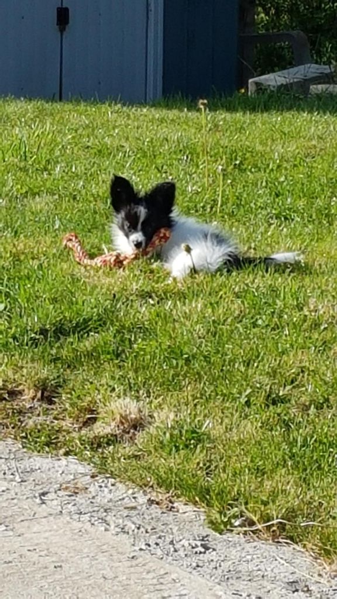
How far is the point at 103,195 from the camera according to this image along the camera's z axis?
7922mm

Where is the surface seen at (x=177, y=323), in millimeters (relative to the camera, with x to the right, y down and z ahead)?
(41, 110, 5297)

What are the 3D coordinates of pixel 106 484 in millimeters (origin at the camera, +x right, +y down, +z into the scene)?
(-209, 628, 3965)

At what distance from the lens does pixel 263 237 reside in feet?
23.5

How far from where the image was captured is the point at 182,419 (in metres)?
4.32

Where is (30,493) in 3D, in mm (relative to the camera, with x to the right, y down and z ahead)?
(-459, 648, 3895)

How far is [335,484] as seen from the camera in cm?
381

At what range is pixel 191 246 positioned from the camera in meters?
6.21

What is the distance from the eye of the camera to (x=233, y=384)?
4656 millimetres

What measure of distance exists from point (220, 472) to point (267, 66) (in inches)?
767

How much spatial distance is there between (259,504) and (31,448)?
3.26 ft

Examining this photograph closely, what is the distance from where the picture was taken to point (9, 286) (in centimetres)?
576

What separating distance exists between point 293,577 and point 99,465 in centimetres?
98

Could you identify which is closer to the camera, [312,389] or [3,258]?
[312,389]

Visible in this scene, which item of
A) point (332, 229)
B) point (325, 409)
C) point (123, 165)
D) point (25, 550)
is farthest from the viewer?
point (123, 165)

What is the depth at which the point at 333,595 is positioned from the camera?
3.24m

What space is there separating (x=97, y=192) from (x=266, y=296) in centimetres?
258

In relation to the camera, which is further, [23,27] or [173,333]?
[23,27]

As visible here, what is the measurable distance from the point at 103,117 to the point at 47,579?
815cm

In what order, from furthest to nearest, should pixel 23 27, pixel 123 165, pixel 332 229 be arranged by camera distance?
pixel 23 27 → pixel 123 165 → pixel 332 229

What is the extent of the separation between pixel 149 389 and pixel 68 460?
58 centimetres

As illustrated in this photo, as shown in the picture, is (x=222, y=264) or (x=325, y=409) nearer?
(x=325, y=409)

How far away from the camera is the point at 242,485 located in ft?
12.5
